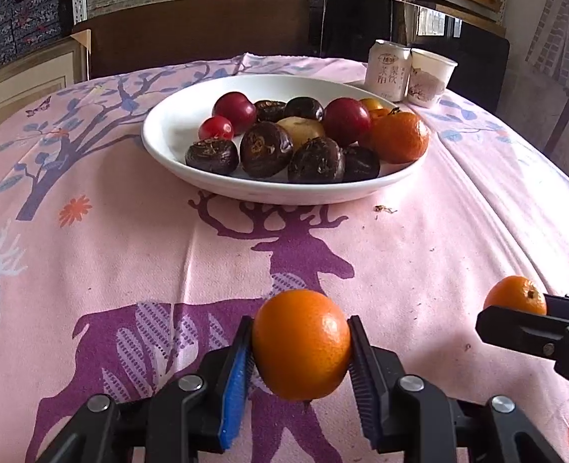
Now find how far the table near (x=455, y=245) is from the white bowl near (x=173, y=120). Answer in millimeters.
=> 271 millimeters
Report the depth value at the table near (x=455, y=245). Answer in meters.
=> 0.201 meters
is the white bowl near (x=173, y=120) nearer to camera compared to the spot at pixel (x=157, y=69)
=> Yes
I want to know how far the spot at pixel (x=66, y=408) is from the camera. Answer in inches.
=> 4.1 inches
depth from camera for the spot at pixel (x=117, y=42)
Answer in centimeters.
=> 85.4 centimeters
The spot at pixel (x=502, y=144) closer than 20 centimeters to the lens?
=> No
